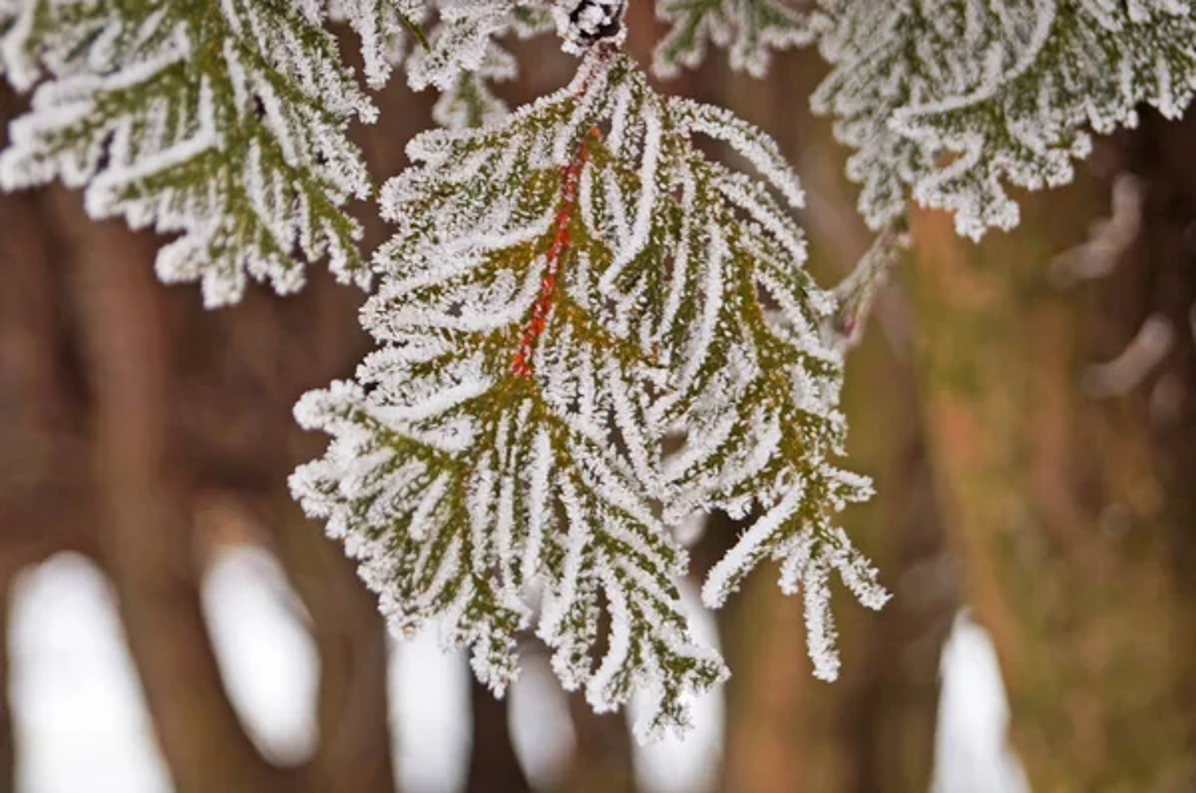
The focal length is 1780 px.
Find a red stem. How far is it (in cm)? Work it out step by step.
Position in the image: (553, 260)
Edge pixels: (521, 375), (593, 128)
Span in pixels = √((593 - 521)² + (375 - 128)²) = 257 px
True span ≈ 4.8 cm
Distance from the camera = focal length × true span / span in pixels = 1780 × 4.8 / 257 = 33.2 cm
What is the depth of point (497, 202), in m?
0.338
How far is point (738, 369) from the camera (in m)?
0.345
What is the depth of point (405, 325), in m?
0.328
